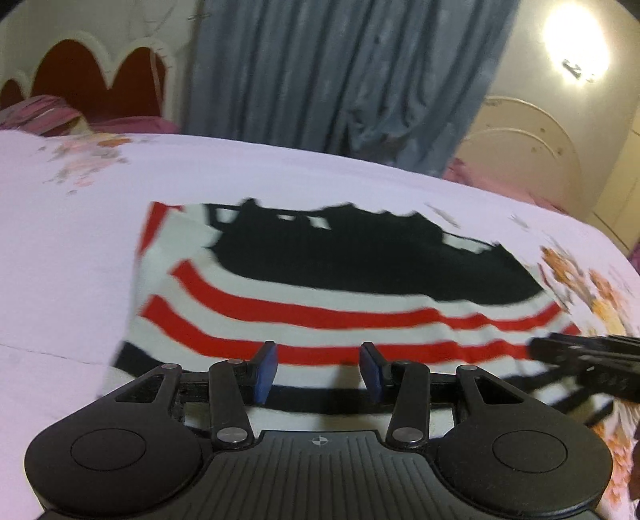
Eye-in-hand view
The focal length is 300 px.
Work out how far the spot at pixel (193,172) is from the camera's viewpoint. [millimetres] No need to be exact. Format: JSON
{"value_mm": 336}
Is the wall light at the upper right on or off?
The wall light is on.
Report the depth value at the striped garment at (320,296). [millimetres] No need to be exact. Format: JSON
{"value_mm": 220}
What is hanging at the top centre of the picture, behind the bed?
a grey-blue curtain
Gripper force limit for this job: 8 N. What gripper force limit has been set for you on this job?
The gripper force limit is 8 N.
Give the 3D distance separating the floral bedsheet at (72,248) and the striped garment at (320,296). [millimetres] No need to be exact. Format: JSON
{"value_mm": 230}
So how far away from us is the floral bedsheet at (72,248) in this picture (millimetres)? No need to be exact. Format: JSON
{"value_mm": 203}
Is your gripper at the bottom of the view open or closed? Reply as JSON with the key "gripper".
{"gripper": "open"}
